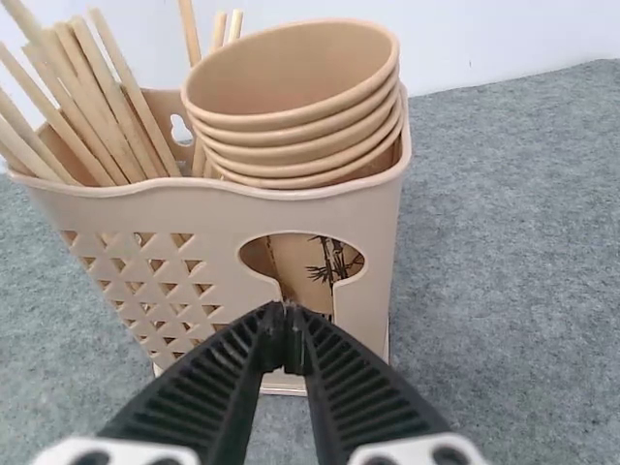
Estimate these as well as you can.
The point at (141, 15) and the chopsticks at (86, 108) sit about 23.9 centimeters from each other.
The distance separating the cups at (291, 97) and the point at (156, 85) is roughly 27.7 centimeters.
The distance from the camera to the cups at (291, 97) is 17.9 centimeters.
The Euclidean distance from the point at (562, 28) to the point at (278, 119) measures 41.5 centimeters.
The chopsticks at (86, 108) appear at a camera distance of 17.4 centimeters.
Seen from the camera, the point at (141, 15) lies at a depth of 36.8 centimeters.
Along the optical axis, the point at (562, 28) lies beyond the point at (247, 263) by 23.2 centimeters.
